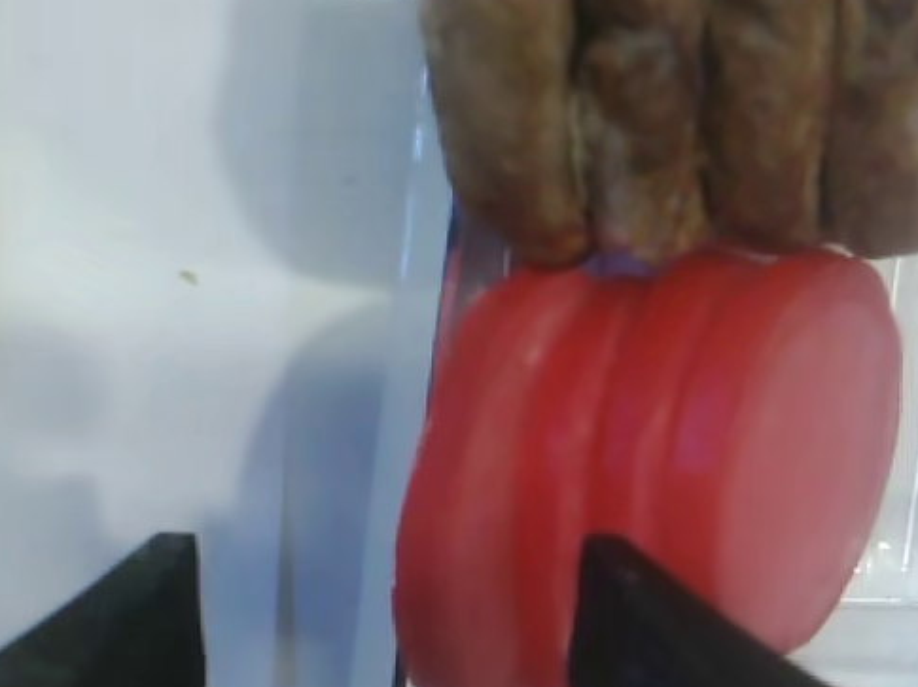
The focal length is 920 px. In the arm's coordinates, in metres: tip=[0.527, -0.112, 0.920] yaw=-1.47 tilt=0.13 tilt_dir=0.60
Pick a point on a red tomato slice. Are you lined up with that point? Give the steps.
Red tomato slice: at (476, 661)
Spot straight below the gripper: (390, 576)
Error right in the image ≈ 0.013 m
Error up in the image ≈ -0.014 m
Image right, in the arm's axes = (cos(yaw), sin(yaw)) = (cos(-1.47), sin(-1.47)) = (0.101, -0.995)
Image up, in the arm's axes = (-sin(yaw), cos(yaw)) = (0.995, 0.101)
Move = error right × image right + error up × image up = 0.013 × (0.101, -0.995) + (-0.014) × (0.995, 0.101) = (-0.013, -0.014) m
Target = tip + move = (0.527, -0.112) + (-0.013, -0.014) = (0.514, -0.126) m
Distance to move = √((-0.013)² + (-0.014)²) = 0.019 m
Lined up (within 0.02 m)? 0.019 < 0.02, so yes
